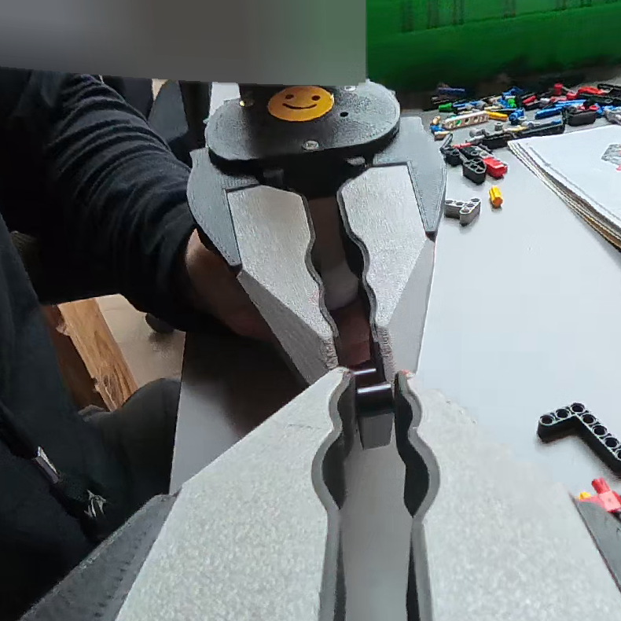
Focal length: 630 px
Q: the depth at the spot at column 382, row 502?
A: 0.253 metres
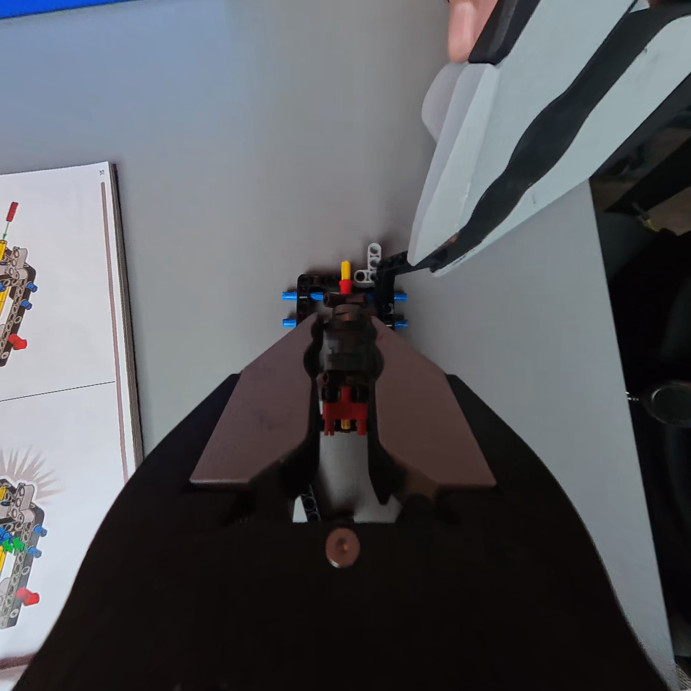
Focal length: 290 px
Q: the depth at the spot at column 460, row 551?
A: 0.049 metres
